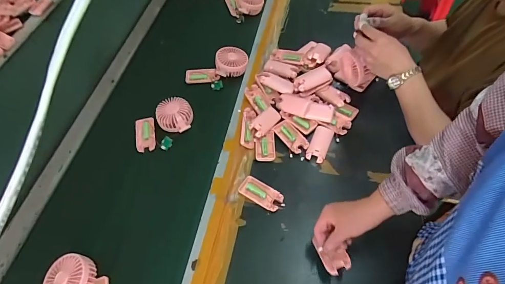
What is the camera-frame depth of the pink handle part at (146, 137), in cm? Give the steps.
Opposite edges: (141, 118), (144, 152)
Actual span parallel to the image plane ≈ 8.3 cm
Apparent span = √((144 - 141)² + (152 - 118)²) = 34 px
Focal length ≈ 300 px
Depth = focal length · actual span / apparent span = 300 · 8.3 / 34 = 73.2 cm
